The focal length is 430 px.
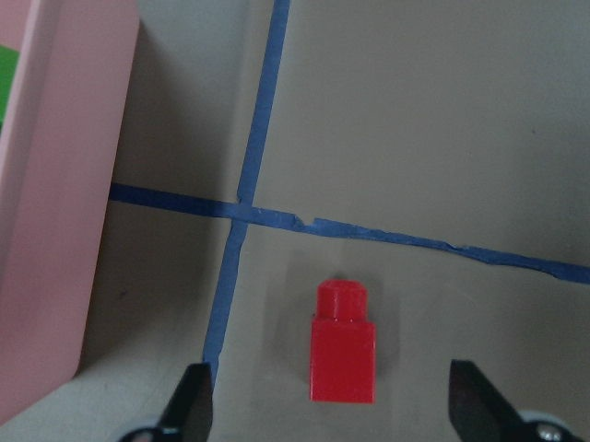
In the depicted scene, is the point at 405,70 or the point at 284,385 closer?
the point at 284,385

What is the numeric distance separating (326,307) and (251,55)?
0.513 ft

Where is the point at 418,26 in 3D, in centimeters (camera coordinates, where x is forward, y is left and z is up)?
(26.4, -7.5, 12.0)

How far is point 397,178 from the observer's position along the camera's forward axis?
0.250 meters

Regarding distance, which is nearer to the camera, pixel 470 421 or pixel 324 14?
pixel 470 421

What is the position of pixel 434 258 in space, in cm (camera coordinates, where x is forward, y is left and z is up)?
(24.3, -7.8, -2.1)

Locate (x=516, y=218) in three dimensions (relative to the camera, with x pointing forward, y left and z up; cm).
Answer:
(24.7, -12.7, 0.1)

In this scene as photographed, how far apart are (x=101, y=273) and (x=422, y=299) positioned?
0.591 ft

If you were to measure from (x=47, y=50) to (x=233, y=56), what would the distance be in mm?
122

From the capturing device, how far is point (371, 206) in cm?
24.7

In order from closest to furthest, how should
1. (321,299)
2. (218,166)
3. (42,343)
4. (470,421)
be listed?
(470,421), (42,343), (321,299), (218,166)

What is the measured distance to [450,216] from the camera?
247mm

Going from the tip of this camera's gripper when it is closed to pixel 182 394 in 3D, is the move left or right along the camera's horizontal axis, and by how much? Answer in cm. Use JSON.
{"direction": "left", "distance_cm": 4.5}

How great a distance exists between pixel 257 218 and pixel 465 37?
0.555 ft

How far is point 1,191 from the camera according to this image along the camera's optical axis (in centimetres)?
14.1

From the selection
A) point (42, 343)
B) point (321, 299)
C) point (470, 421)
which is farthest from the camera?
point (321, 299)

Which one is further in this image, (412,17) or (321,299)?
(412,17)

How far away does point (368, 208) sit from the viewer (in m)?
0.247

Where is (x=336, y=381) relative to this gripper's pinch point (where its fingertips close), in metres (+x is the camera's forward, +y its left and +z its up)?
(0.043, -0.007, -0.019)

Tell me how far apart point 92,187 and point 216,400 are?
0.129 metres

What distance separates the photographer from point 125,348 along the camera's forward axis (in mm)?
234

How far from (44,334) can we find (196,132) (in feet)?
0.434

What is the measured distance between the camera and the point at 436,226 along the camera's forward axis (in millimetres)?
246

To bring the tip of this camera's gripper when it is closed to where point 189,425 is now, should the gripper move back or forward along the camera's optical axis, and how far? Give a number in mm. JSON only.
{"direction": "back", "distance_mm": 42}

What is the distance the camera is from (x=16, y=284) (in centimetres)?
15.7

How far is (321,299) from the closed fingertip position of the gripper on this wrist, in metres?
0.066

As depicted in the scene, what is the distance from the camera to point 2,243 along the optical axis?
14.5 centimetres
